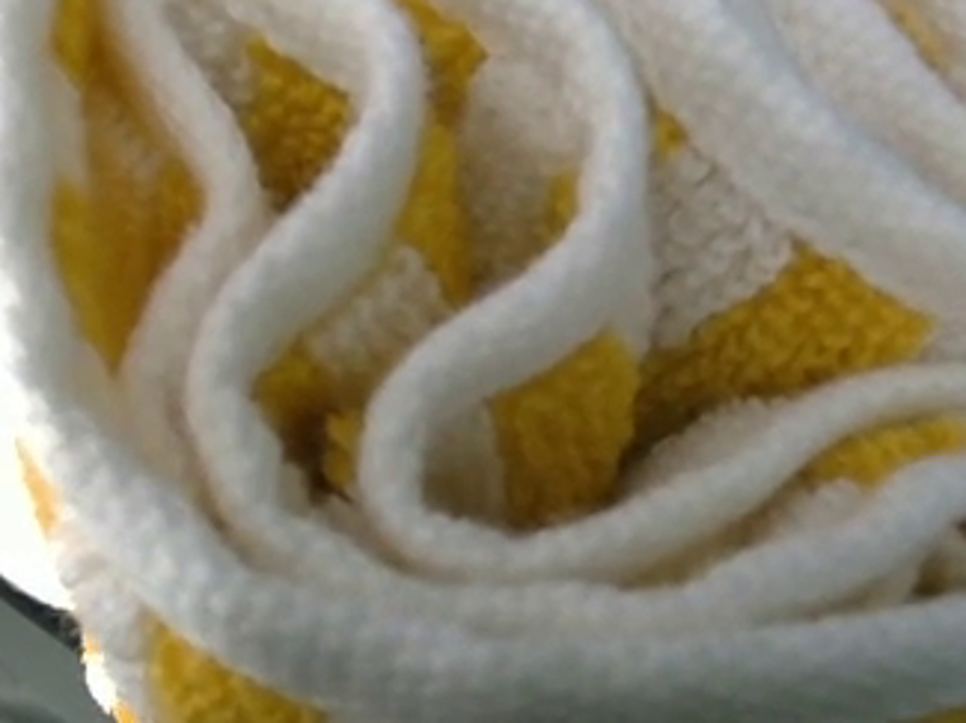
- left or right of the gripper, the fluffy striped towel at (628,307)?
- right
- Find the depth of the fluffy striped towel. I need it in cm.
- 7.1 cm
